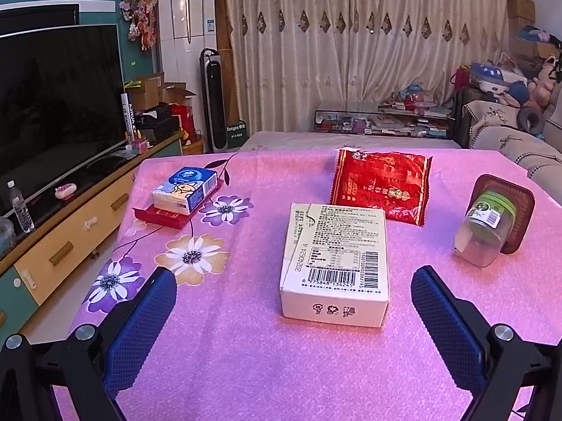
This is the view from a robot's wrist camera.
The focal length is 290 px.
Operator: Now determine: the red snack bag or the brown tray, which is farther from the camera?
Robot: red snack bag
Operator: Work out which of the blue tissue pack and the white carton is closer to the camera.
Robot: white carton
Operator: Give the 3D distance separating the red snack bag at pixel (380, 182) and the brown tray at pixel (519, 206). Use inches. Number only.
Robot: 6.0
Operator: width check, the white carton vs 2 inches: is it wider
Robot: Yep
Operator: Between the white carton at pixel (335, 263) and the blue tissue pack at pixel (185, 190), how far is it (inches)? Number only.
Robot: 7.6
